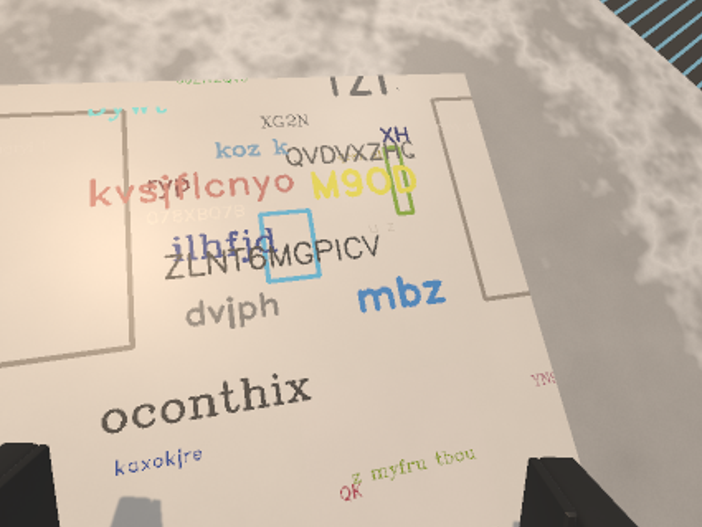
The depth of the point at <635, 268> is 17.7 cm.
The distance from the camera to the point at <687, 440> is 15.6 cm.
As far as I can tell, the point at <578, 369> is 15.8 cm from the camera.
The vector from the point at <687, 440> to the point at <587, 284> has a length of 6.4 cm.
When the point at <587, 284> and the point at <481, 526> are compared by camera distance, the farther is the point at <587, 284>.
The image puts the point at <393, 362> at a depth of 14.7 cm.
Seen from the camera, the point at <96, 91> lies at a depth of 16.2 cm.
